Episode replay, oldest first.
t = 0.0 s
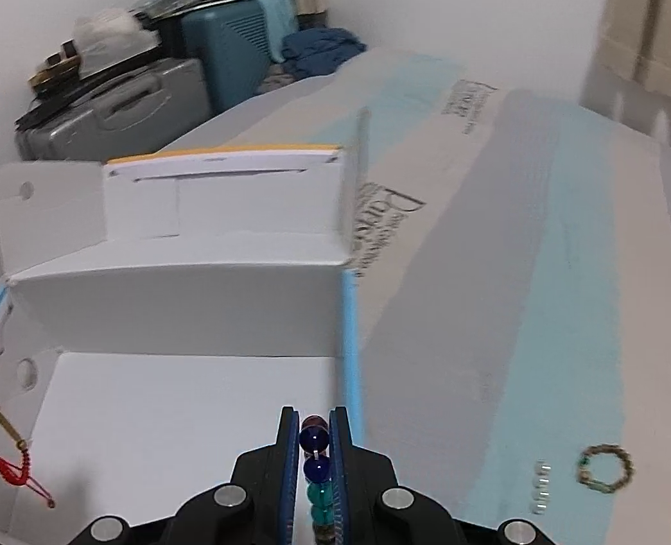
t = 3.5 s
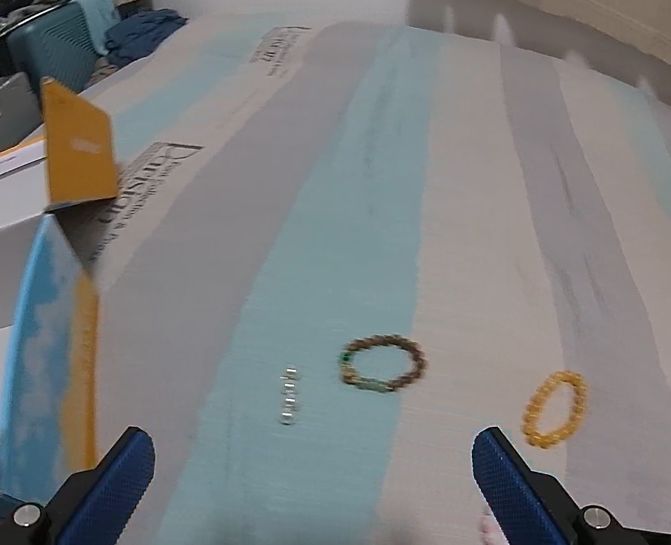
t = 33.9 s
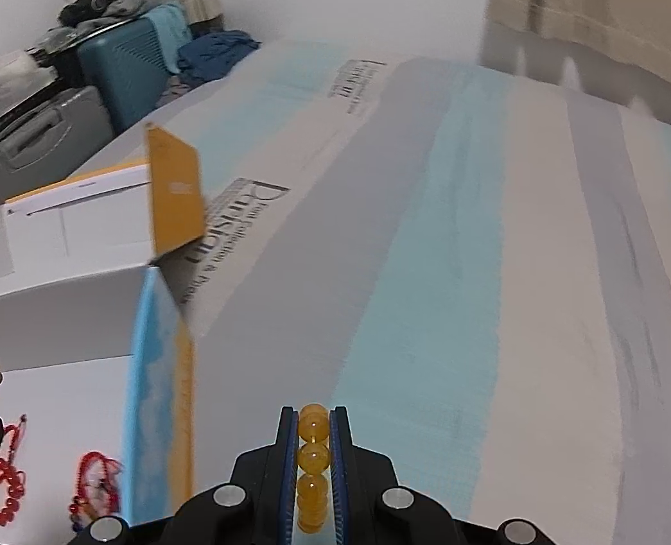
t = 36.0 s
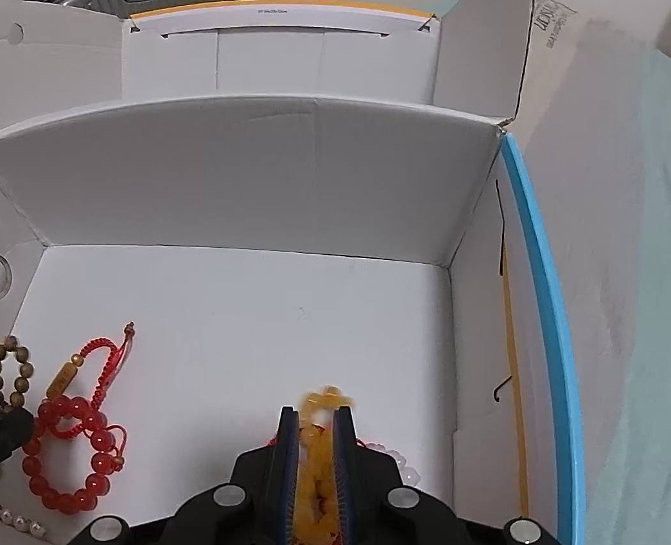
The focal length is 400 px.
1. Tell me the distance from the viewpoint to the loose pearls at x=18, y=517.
15.5 cm
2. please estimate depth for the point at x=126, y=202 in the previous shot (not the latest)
50.3 cm
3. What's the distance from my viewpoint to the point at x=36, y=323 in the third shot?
32.0 cm
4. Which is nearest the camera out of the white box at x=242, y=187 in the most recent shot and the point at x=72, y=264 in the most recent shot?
the white box at x=242, y=187 in the most recent shot
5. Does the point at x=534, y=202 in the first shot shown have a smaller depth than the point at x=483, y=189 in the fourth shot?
no
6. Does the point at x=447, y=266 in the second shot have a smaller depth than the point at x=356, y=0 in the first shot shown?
yes
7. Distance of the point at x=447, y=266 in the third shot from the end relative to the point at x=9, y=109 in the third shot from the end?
103.3 cm
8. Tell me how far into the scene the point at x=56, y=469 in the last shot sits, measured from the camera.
17.9 cm
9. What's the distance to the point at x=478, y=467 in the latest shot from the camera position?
16.1 cm
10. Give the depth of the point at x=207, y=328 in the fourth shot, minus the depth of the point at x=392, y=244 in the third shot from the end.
-17.1 cm
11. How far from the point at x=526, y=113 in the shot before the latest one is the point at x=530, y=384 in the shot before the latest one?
68.7 cm
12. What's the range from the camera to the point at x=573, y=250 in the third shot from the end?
41.9 cm
